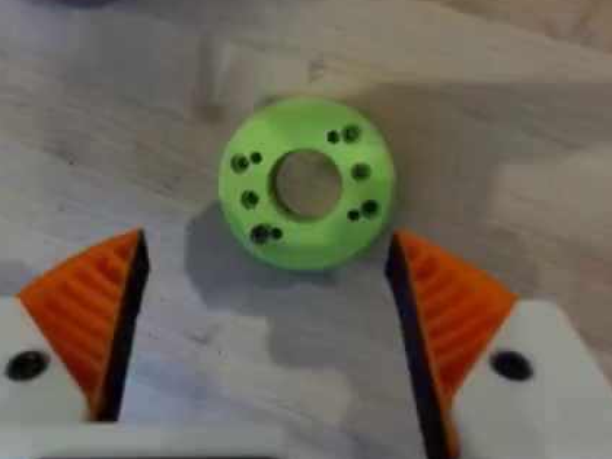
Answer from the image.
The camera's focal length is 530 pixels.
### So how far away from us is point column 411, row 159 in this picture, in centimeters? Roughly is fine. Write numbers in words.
twenty-eight centimetres

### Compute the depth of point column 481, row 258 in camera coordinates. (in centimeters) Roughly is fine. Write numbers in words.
twenty-nine centimetres

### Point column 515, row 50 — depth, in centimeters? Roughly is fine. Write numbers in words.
twenty-seven centimetres

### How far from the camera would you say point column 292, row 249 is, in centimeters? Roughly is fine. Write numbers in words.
twenty-seven centimetres

